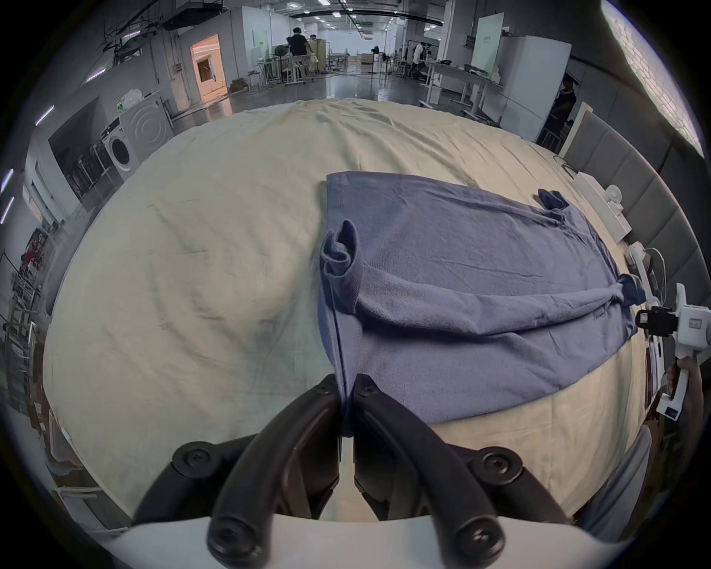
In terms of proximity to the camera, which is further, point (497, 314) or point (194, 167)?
point (194, 167)

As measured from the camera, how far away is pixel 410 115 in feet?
1.608

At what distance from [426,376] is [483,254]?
6.31 inches

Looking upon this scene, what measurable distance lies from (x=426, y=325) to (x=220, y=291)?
20.1cm

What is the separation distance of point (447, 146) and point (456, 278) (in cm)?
37.1

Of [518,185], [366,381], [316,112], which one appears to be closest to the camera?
[366,381]

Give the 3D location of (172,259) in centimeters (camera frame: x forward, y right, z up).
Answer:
(20.8, -24.4, 3.5)

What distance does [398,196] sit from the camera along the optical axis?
0.254 m

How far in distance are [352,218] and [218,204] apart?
0.208 meters

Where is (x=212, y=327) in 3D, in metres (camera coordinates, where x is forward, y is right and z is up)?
(0.170, -0.139, -0.041)

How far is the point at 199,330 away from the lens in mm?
167

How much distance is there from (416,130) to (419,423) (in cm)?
57.1

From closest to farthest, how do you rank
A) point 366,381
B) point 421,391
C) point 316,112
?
1. point 366,381
2. point 421,391
3. point 316,112

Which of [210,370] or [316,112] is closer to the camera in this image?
[210,370]

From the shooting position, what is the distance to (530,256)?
0.227 meters

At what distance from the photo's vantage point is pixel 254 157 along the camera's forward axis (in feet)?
1.072

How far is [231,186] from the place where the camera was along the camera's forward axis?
0.279 metres

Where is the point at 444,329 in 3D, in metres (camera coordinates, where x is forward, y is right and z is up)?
(0.167, 0.076, -0.038)

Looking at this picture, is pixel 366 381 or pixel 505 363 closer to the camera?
pixel 366 381

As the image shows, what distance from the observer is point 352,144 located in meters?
0.345

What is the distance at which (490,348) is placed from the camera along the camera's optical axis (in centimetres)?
16.6

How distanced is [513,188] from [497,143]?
30.5 cm

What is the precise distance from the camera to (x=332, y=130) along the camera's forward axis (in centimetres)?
38.6
